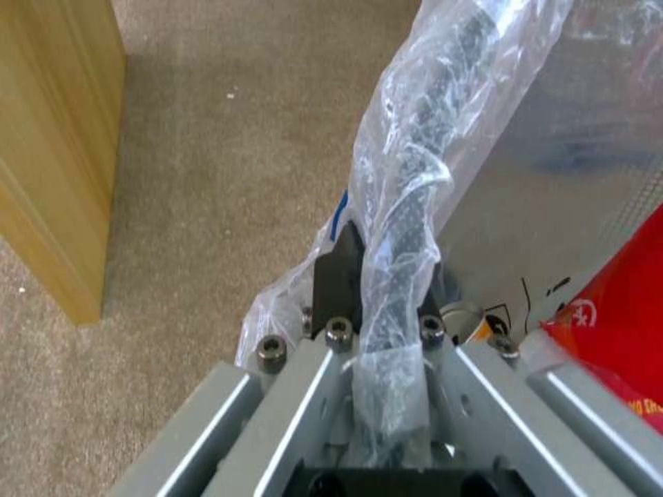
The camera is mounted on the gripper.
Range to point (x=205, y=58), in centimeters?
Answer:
63.0 centimeters.
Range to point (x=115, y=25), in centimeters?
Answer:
56.4 centimeters.
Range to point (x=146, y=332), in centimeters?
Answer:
38.8 centimeters.
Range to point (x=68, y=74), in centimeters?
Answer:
37.1 centimeters.
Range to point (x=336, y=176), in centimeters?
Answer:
53.9 centimeters.
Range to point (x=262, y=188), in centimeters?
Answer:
50.6 centimeters.
